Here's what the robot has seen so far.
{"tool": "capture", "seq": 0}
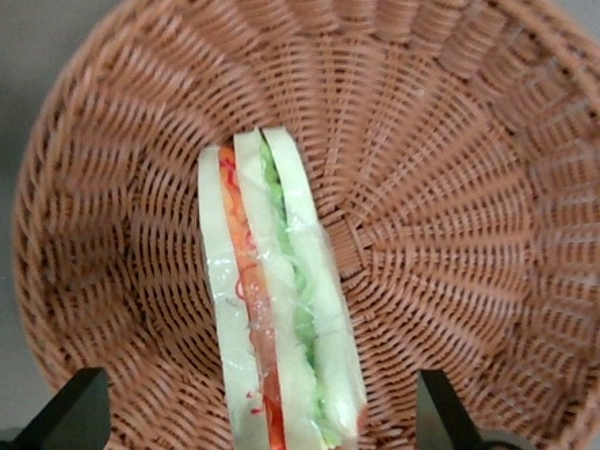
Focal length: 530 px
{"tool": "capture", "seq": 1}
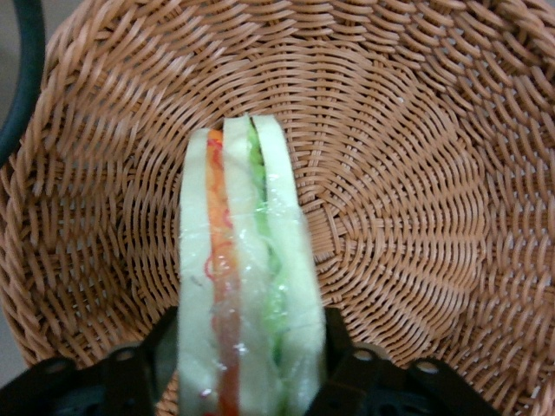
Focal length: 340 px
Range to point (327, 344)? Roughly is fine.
0.13 metres

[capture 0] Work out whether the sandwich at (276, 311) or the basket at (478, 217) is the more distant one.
the basket

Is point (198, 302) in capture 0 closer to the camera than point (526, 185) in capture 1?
no

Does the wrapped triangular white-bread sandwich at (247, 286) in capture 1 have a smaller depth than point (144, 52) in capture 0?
yes

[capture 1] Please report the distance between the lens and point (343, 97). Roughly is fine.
0.19 metres

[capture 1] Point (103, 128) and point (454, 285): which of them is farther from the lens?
point (454, 285)

